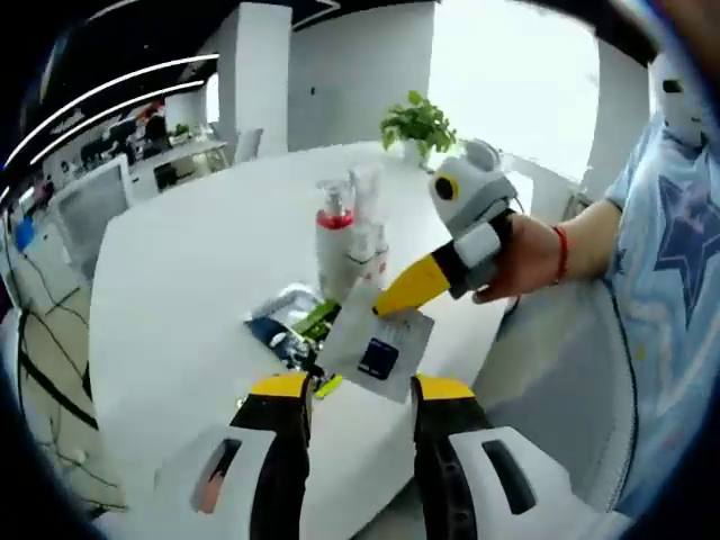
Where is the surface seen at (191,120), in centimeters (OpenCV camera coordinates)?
(-342.0, -295.4, 308.4)

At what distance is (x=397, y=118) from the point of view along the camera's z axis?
98.4cm

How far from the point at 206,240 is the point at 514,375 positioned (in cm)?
61.0

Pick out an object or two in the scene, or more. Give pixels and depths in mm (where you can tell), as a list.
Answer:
- potted plant (417, 122): 947 mm
- red band (335, 219)
- pale blue shirt (676, 281)
- sachets (286, 320): 299 mm
- blue square (379, 344): 140 mm

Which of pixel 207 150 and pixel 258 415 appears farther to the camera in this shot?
pixel 207 150

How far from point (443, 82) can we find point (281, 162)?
2018 mm

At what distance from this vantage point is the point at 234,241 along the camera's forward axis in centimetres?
44.1

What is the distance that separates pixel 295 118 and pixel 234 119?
4.099ft

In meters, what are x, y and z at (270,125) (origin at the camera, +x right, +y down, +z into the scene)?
(-1.148, -1.768, 2.370)

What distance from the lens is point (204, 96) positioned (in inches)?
118.75

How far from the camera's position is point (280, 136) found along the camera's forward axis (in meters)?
2.565

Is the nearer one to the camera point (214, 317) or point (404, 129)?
point (214, 317)

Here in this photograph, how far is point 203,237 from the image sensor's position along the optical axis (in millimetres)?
447

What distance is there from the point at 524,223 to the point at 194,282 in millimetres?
471

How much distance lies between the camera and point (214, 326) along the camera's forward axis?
275 millimetres

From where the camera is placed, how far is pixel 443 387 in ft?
0.284

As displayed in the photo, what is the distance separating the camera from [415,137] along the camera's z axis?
99.3cm

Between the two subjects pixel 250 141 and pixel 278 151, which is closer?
pixel 250 141
